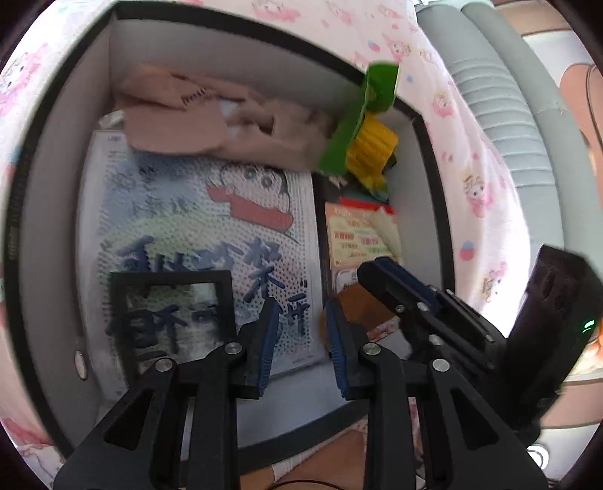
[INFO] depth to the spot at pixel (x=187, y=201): 12.6 centimetres
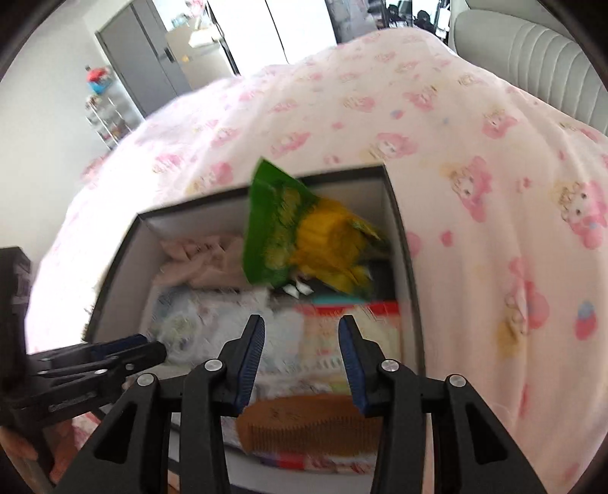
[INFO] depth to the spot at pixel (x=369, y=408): 6.4 centimetres
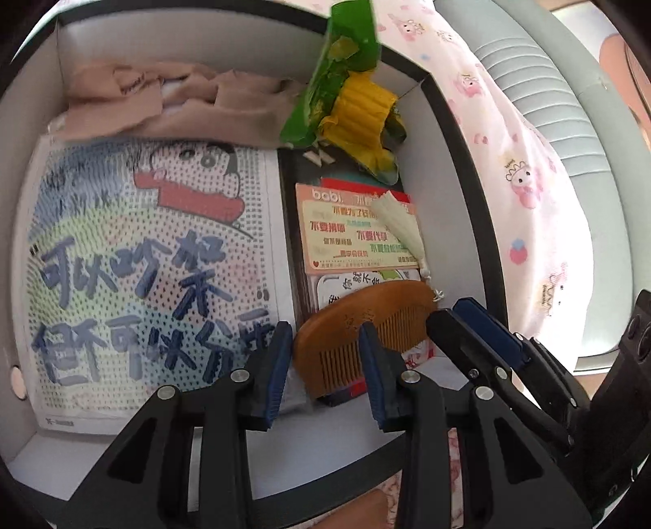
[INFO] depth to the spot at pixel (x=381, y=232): 16.8 centimetres
